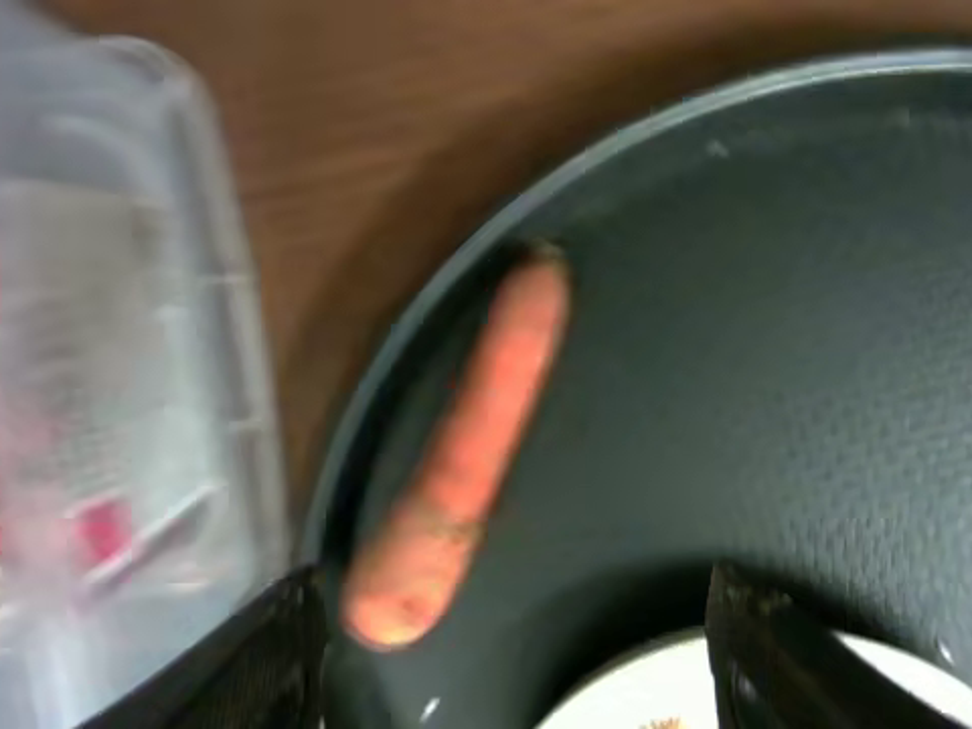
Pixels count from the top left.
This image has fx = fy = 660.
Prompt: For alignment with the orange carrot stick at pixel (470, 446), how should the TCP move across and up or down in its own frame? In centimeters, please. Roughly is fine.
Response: Left by 1 centimeter; down by 3 centimeters.

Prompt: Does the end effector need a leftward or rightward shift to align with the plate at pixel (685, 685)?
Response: Right.

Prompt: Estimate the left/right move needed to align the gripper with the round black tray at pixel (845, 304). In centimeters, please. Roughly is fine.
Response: Right by 10 centimeters.

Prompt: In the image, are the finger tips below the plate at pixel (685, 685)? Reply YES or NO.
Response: NO.

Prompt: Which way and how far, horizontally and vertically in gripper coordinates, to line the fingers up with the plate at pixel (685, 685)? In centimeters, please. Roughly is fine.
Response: The gripper should go 5 centimeters to the right and 11 centimeters down.

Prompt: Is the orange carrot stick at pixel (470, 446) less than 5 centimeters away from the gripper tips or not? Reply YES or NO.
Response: NO.

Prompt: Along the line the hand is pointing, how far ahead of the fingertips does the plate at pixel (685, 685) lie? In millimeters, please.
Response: 73 millimeters.

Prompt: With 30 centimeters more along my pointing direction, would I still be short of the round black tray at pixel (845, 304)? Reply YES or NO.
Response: NO.

